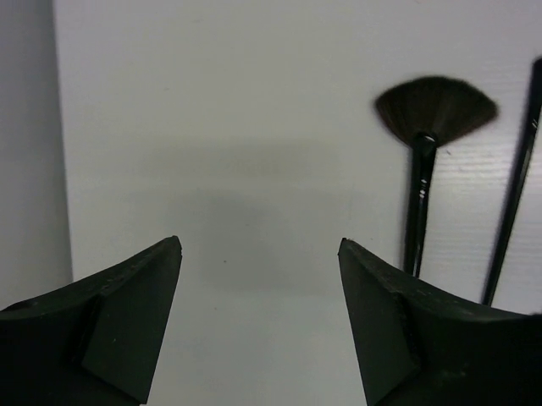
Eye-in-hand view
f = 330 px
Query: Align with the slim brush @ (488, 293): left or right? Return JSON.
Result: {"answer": "right"}
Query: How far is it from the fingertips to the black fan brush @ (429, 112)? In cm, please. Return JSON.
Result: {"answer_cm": 16.7}
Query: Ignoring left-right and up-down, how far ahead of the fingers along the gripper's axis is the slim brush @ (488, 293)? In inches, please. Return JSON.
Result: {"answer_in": 0.8}
